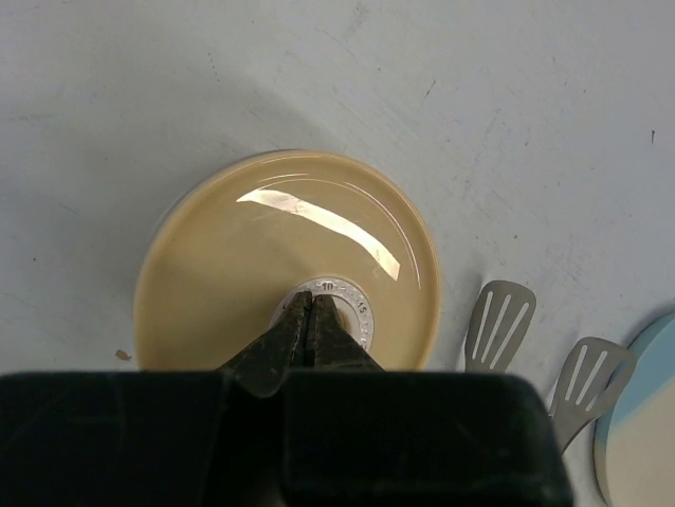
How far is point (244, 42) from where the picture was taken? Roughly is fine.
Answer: 20 cm
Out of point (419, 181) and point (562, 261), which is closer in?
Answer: Point (419, 181)
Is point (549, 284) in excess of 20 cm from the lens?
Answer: Yes
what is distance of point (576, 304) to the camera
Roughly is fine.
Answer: 32 cm
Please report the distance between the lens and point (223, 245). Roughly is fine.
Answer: 13 cm
